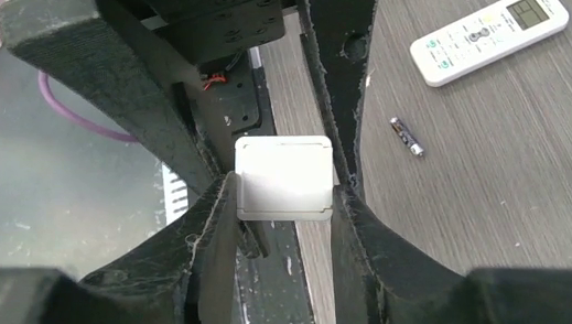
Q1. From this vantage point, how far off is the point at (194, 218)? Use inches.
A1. Somewhere near 4 inches.

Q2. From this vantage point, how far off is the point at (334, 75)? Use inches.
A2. Somewhere near 5 inches.

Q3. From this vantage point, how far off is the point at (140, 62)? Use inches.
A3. Somewhere near 4 inches.

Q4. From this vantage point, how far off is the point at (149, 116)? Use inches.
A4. Somewhere near 5 inches.

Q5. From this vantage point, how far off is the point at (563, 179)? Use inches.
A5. Somewhere near 15 inches.

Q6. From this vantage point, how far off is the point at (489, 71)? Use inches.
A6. Somewhere near 17 inches.

